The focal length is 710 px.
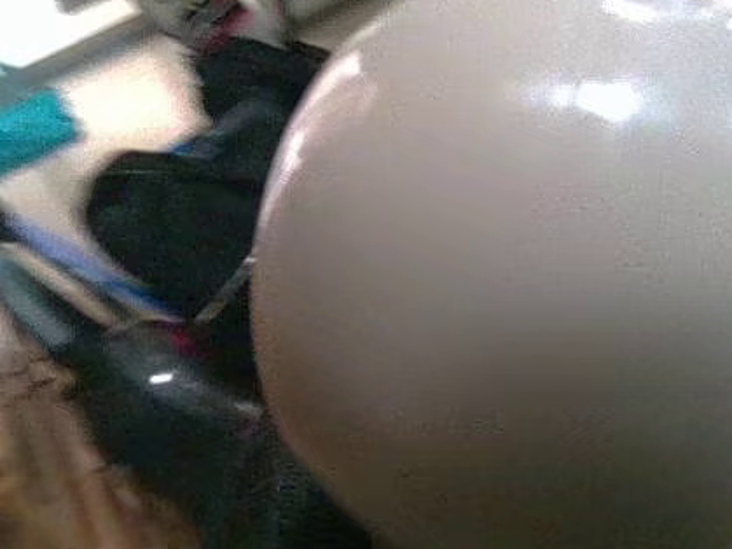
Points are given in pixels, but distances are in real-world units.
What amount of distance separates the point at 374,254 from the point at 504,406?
1.4 centimetres

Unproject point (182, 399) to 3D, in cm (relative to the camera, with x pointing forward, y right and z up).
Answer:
(74.0, -18.6, -12.7)

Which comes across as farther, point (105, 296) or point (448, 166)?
point (105, 296)

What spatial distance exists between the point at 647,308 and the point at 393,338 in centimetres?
1.8

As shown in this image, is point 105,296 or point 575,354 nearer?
point 575,354

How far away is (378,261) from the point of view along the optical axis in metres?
0.052

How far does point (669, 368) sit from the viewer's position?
0.156 feet

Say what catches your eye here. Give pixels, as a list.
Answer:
- rounded cap (577, 268)

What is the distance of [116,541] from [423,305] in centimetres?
65.8

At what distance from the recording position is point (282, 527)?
2.37 inches

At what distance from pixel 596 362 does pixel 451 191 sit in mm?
15

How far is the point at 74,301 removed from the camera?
2.431 feet

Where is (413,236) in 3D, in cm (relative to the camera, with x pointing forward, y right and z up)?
(5.1, 0.3, 0.3)

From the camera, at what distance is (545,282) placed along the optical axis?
0.153 feet

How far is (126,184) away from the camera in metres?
0.849

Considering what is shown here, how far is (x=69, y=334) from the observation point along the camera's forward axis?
2.283ft

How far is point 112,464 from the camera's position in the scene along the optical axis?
74.7 cm
